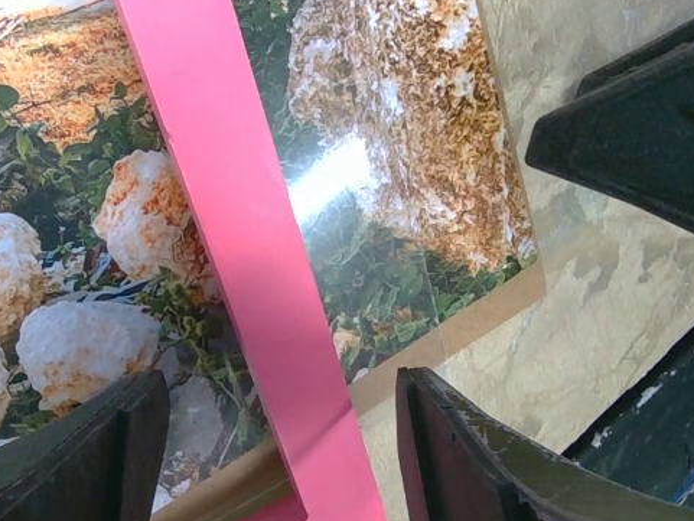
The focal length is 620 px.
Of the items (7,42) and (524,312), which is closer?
(7,42)

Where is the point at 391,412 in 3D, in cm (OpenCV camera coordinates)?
(1.4, 4.7, 19.4)

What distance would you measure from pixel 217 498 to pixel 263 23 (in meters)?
0.123

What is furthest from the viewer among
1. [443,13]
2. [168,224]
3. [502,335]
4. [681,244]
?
[681,244]

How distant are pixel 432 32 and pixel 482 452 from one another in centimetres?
11.7

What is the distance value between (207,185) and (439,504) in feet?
0.256

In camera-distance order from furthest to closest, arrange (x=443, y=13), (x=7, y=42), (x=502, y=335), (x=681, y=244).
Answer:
(x=681, y=244)
(x=502, y=335)
(x=443, y=13)
(x=7, y=42)

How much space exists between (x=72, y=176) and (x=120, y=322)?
0.118 feet

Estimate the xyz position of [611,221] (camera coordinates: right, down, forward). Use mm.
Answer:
(93, -14, 224)

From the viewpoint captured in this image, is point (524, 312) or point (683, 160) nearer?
point (683, 160)

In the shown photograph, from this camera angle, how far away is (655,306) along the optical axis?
0.817 feet

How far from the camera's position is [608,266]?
0.229 meters

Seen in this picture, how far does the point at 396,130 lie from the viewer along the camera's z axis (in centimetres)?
17.0

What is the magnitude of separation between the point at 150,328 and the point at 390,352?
0.237 feet

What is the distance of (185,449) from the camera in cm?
16.1

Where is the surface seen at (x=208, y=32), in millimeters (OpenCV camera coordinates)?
(-27, -44, 120)

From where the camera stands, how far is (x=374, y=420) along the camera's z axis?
19.1 cm

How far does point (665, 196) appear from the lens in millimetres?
144

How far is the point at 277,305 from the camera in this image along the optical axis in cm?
14.0

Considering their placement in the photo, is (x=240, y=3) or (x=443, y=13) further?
(x=443, y=13)

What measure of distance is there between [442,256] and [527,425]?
8.5cm

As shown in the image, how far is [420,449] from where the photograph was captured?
0.432 ft

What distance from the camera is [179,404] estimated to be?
15.7 centimetres
